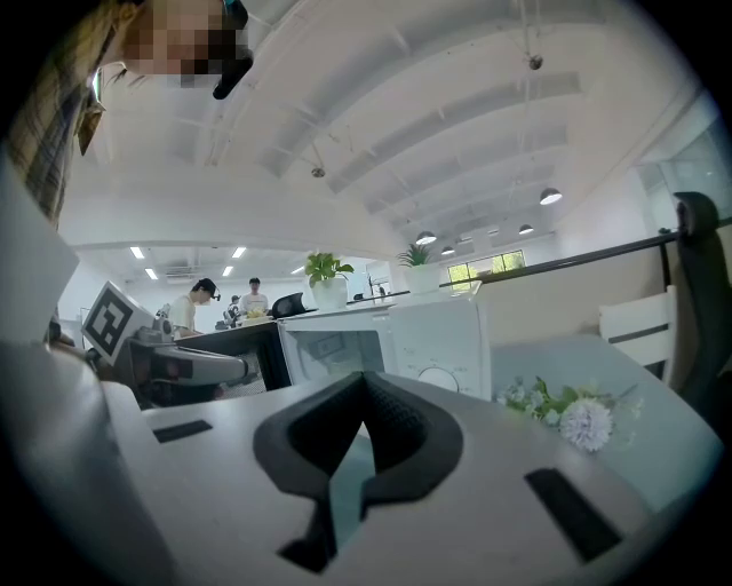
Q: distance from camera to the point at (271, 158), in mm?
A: 2282 mm
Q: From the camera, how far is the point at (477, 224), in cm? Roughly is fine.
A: 460 cm
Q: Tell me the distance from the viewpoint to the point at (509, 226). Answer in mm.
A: 4186 mm
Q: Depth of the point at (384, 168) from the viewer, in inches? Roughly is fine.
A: 124 in
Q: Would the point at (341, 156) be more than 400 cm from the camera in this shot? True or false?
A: False
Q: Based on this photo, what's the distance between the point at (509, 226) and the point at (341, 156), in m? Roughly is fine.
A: 5.04 m
